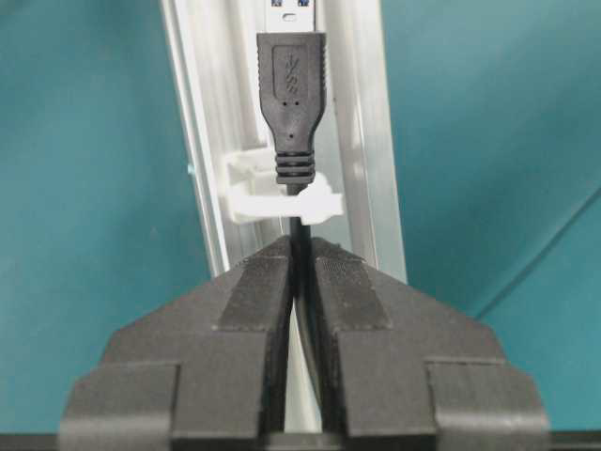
Prompt: how far away is point (464, 396) from point (341, 241)
Options: 12.1 cm | 7.9 cm
Response: 12.1 cm

Prompt: which is nearer, point (152, 214) or point (566, 27)
Options: point (152, 214) | point (566, 27)
Response: point (152, 214)

Prompt: Say whether point (341, 241) is located less than 9 cm from the camera that shot this.
Options: No | Yes
Response: No

Prompt: Tell me the distance from the camera to point (464, 396).
Options: 15.6 cm | 7.3 cm
Response: 7.3 cm

